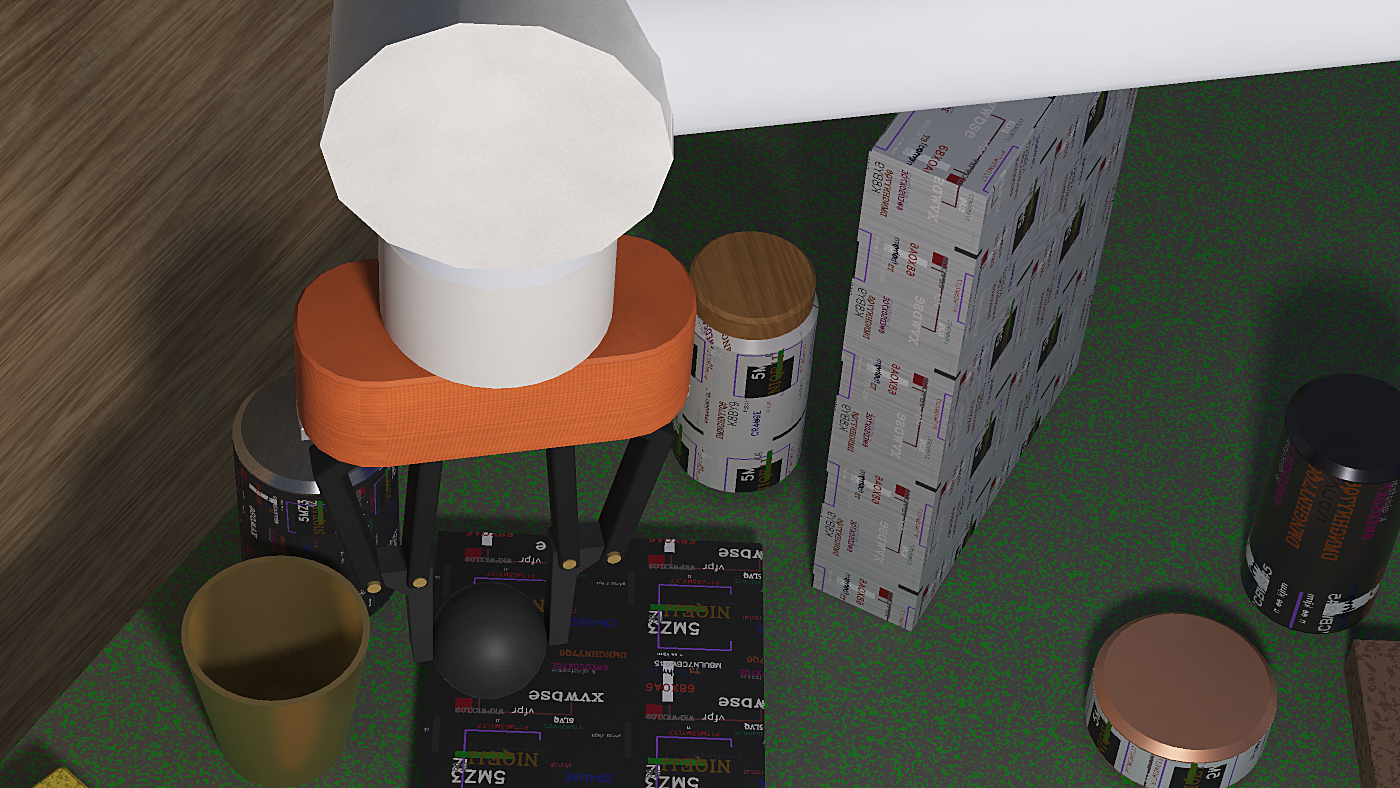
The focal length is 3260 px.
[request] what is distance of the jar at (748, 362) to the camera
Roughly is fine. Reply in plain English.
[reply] I'd estimate 1.5 metres.
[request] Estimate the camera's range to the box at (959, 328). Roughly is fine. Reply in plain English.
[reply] 1.4 metres or so.
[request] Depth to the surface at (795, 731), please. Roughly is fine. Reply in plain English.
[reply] Maybe 1.5 metres.
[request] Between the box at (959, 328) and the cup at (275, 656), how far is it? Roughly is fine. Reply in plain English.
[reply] Close to 0.4 metres.
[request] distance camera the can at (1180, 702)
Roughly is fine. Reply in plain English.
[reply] 1.5 metres, roughly.
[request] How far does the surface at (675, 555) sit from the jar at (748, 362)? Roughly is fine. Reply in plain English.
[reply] ~0.1 metres
